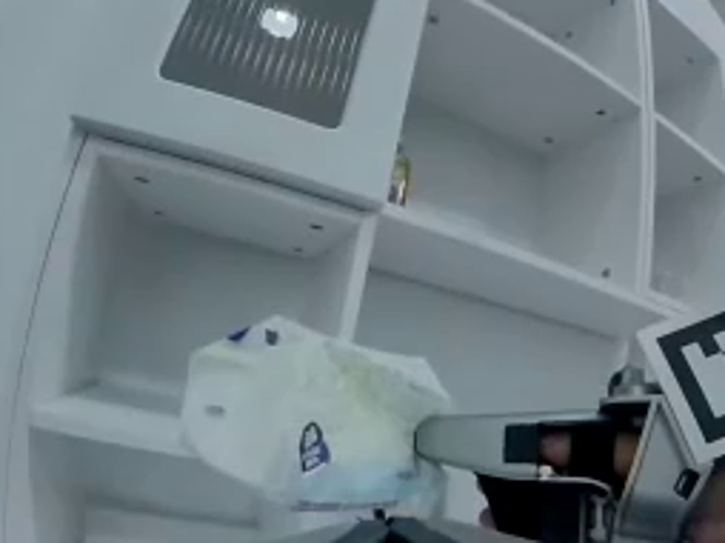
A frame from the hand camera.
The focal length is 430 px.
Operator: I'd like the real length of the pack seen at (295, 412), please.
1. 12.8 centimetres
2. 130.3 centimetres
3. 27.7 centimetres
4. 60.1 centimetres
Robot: 1.
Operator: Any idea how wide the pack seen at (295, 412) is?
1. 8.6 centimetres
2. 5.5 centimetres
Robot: 1.
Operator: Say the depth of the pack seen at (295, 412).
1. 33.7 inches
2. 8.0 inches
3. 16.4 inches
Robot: 2.
